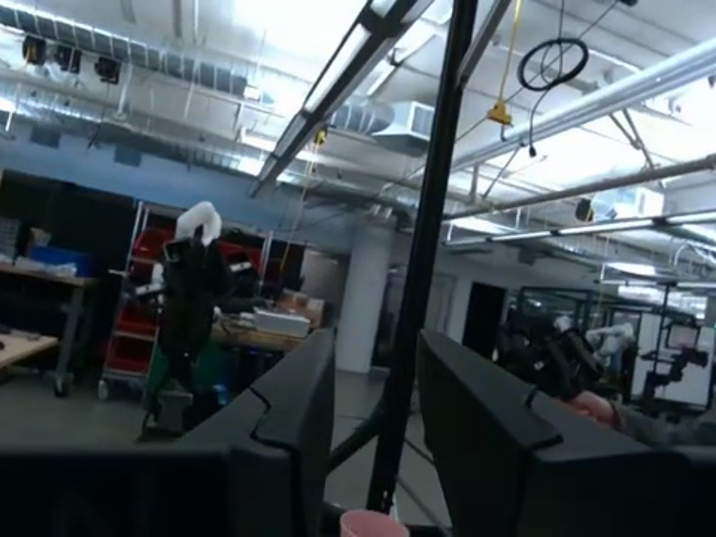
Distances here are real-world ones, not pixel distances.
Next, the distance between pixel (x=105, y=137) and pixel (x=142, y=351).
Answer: Approx. 7.3 ft.
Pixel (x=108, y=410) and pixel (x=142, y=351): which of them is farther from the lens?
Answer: Pixel (x=142, y=351).
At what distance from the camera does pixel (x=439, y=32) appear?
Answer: Approx. 10.3 ft.
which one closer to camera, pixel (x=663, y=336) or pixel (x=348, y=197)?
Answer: Pixel (x=663, y=336).
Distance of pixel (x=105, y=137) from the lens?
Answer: Approx. 15.7 ft.
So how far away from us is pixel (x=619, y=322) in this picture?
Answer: Approx. 16.2 ft.
